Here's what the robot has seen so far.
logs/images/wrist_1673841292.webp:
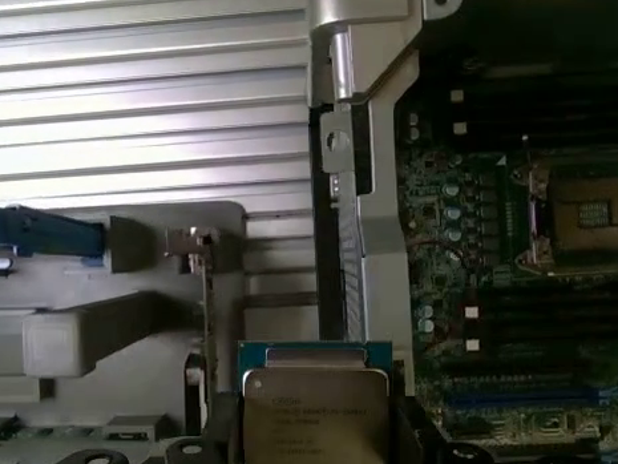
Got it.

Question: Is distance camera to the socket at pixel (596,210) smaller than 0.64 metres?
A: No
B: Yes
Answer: B

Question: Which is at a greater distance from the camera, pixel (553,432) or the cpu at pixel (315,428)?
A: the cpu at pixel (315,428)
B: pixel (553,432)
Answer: B

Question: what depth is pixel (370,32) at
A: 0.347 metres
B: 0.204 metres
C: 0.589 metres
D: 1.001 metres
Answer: B

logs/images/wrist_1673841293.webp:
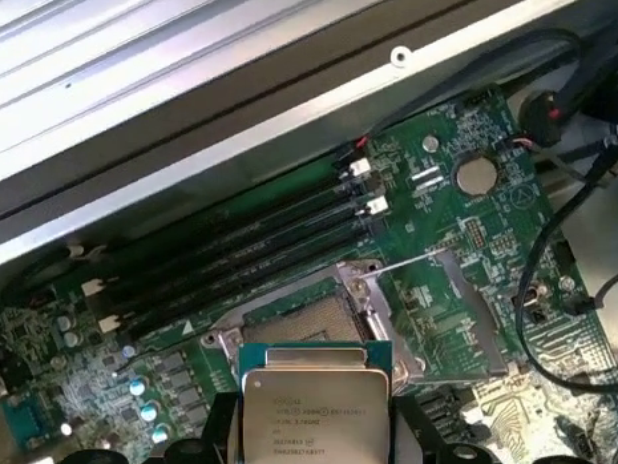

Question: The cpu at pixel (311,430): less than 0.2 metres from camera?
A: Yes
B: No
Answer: A

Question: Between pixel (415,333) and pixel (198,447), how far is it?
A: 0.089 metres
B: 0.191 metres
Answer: B

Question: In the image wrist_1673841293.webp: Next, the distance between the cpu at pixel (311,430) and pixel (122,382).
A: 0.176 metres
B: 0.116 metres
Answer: A

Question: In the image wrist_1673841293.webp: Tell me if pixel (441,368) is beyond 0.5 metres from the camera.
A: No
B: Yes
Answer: A

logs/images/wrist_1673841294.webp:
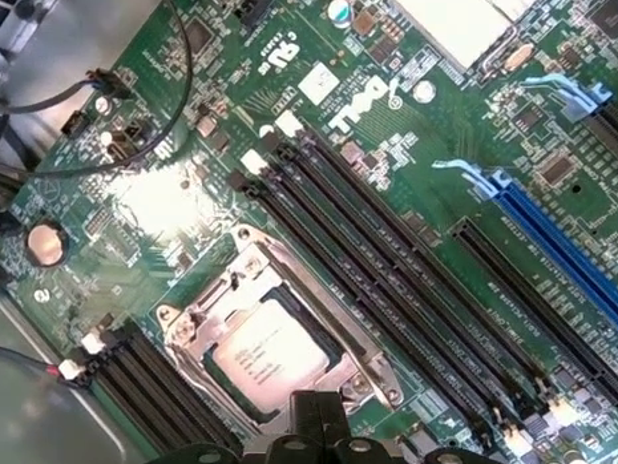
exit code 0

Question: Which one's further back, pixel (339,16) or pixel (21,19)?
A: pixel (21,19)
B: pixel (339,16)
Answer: A

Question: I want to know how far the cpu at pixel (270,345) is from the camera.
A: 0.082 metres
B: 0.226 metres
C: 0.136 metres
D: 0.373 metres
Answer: B

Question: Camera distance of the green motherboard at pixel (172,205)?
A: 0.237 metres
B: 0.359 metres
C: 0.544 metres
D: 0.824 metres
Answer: A

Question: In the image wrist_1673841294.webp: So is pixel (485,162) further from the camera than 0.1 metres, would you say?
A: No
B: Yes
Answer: B

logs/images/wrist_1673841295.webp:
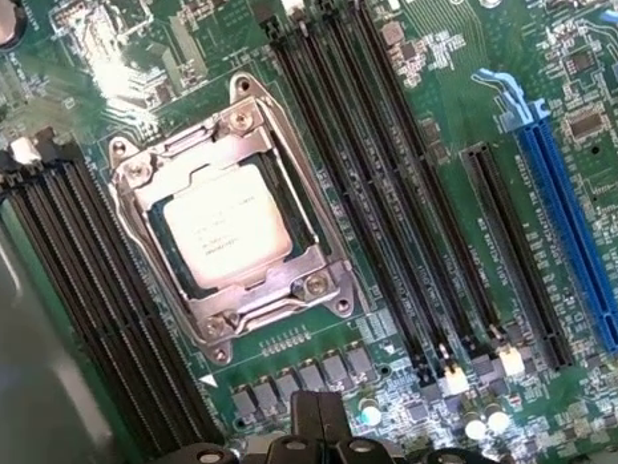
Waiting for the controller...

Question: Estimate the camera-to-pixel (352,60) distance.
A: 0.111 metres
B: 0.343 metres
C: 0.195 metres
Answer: C

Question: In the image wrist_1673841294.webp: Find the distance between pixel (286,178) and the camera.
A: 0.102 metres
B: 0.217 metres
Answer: B

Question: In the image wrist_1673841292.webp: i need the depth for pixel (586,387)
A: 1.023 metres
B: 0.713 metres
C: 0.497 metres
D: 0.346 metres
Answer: D

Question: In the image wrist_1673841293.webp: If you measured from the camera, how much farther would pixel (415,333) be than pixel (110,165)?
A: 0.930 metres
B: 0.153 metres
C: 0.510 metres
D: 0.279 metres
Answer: B

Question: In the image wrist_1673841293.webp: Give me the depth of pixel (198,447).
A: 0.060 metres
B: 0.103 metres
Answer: B

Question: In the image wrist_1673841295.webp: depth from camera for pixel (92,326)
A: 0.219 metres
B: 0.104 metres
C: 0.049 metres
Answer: A

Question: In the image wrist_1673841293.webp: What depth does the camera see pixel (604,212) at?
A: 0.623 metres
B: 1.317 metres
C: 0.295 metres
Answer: C

